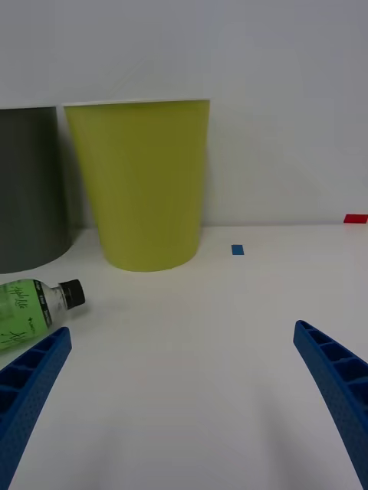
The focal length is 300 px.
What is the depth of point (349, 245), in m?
0.506
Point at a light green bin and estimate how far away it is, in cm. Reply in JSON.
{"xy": [141, 181], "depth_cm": 37.4}
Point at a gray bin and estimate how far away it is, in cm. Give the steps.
Pixel: (30, 188)
Edges: (35, 108), (35, 266)
Apparent span = 266 − 108 = 158 px
Actual span ≈ 23.2 cm
Depth = focal length × actual span ÷ apparent span = 300 × 23.2 ÷ 158 = 44.1 cm
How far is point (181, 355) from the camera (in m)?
0.300
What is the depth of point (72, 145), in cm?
52.0
